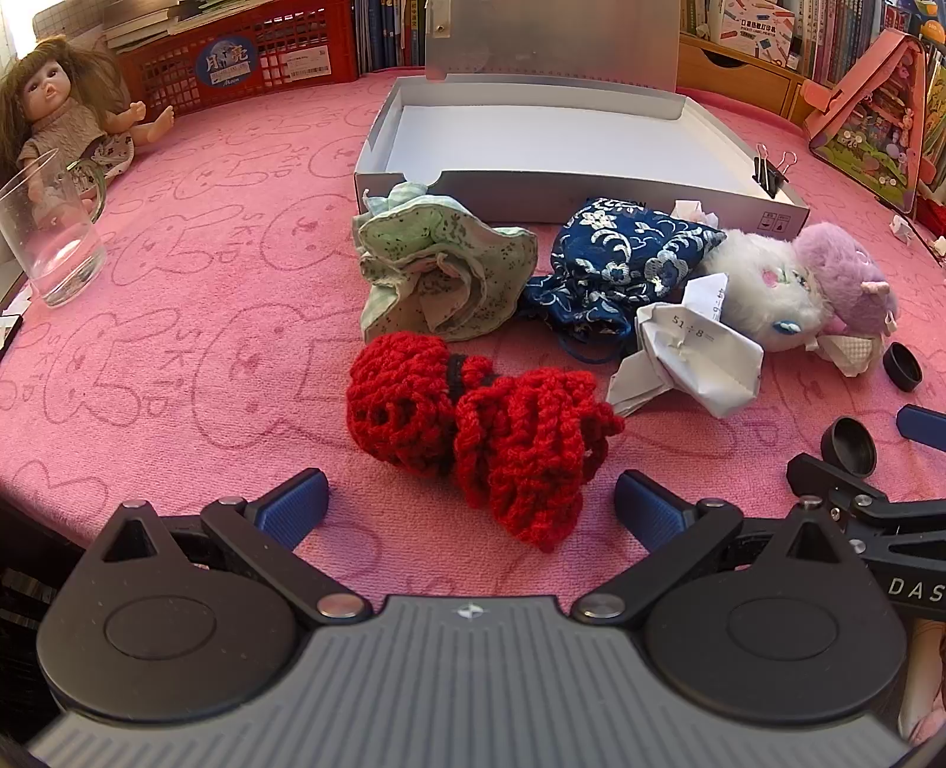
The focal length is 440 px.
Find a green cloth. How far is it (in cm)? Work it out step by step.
Pixel: (437, 277)
Opposite edges: (359, 262), (536, 261)
Apparent size = √((536 - 359)² + (262 - 261)²) = 177 px
Physical size ≈ 7.0 cm
Distance = focal length × physical size / apparent size = 440 × 7.0 / 177 = 17.4 cm
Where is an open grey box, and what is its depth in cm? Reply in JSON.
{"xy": [567, 141], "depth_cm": 31.8}
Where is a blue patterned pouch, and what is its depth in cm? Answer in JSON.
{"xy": [621, 260], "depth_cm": 17.6}
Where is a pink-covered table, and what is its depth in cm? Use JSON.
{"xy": [177, 308], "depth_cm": 20.7}
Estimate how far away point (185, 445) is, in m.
0.159
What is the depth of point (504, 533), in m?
0.142
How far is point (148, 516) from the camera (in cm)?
7.6
